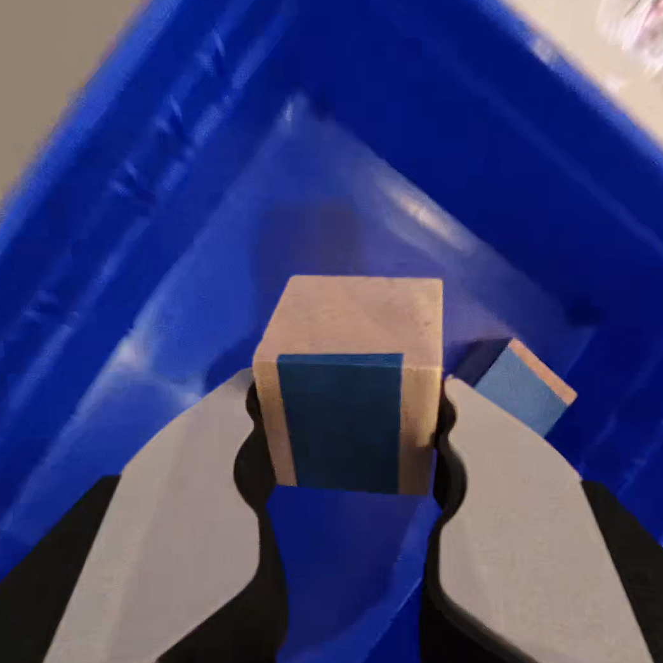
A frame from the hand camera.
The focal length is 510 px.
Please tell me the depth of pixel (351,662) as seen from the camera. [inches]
Around 9.2in.
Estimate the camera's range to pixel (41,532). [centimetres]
The depth is 22.9cm.
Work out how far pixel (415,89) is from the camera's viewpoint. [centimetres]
Looks like 20.1cm.
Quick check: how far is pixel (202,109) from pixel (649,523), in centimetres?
Close to 20.4cm.
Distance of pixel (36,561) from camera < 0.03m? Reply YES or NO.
NO.
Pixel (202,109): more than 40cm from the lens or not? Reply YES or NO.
NO.
